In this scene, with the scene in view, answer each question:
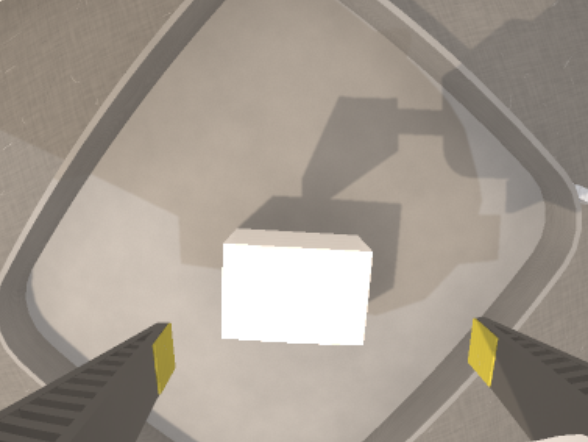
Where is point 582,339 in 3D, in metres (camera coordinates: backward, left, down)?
(-0.243, -0.195, 0.079)

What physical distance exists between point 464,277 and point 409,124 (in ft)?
0.298

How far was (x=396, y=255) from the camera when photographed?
0.232m

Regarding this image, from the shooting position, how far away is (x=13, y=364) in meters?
0.244

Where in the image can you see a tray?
(301, 150)

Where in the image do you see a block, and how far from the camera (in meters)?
[295,286], 0.186 meters

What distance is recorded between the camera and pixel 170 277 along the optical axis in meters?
0.233

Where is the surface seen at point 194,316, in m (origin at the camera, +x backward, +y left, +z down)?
(-0.236, 0.056, 0.053)

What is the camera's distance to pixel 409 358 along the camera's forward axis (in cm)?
23.9

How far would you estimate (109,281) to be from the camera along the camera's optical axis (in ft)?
0.765

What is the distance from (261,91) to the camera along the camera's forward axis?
22.1 cm

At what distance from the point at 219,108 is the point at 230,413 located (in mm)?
176

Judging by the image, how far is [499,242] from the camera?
23.1 cm

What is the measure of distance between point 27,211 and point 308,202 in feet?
0.554

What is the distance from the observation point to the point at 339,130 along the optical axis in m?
0.223
